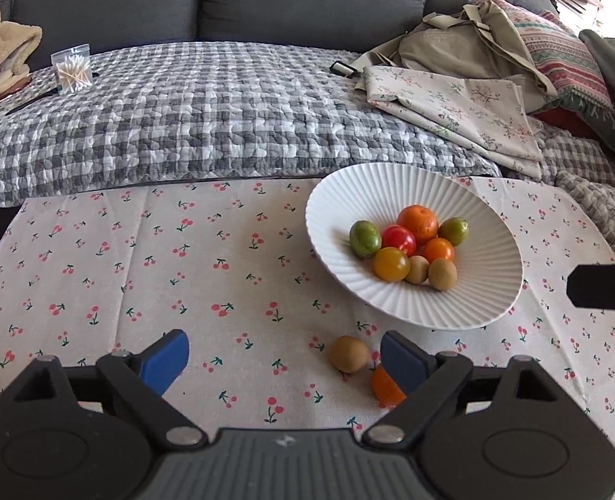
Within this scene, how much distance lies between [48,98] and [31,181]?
0.753ft

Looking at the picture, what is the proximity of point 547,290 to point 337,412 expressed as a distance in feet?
0.919

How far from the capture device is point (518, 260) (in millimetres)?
287

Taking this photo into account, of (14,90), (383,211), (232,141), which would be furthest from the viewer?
(14,90)

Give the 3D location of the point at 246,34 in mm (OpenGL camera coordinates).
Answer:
(-140, 526, -708)

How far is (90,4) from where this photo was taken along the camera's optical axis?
0.581 m

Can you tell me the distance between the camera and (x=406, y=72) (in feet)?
1.866

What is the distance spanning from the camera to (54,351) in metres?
0.216

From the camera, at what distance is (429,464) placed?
5.0 centimetres

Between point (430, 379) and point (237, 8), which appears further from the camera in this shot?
point (237, 8)

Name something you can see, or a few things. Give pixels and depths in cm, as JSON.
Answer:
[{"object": "cherry-print cloth", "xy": [197, 276], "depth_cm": 29.1}, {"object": "checked quilt", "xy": [197, 128], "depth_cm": 37.8}, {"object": "white ribbed bowl", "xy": [381, 188], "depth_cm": 36.6}, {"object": "cotton swab box", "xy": [71, 71], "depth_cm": 42.2}, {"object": "brown fruit", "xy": [349, 353], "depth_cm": 23.3}]

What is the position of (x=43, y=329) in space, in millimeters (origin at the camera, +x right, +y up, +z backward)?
(-227, -69, -227)

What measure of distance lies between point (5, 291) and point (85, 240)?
10.7 cm

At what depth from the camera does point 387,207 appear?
0.359 metres

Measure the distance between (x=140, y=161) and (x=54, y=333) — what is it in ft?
0.724

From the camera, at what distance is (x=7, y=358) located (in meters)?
0.197

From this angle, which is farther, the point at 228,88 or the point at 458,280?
the point at 228,88

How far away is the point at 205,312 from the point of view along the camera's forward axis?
26.8 centimetres
